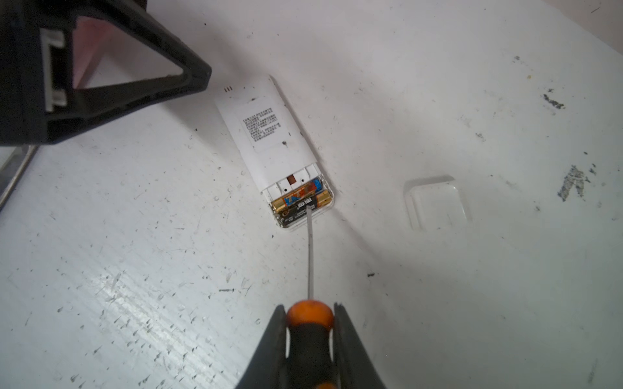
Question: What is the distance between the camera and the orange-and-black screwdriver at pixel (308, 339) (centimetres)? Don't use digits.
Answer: Eight centimetres

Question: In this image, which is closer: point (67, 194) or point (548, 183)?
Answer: Point (67, 194)

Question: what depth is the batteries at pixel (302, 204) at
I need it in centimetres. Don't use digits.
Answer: Seventeen centimetres

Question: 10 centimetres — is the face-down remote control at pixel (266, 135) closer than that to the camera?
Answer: No

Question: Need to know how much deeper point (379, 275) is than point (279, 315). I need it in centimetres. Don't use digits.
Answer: Nine centimetres

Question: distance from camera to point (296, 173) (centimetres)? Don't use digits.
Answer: Eighteen centimetres

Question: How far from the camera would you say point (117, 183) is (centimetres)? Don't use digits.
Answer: Seventeen centimetres

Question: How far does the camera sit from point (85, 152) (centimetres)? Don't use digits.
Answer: Seventeen centimetres

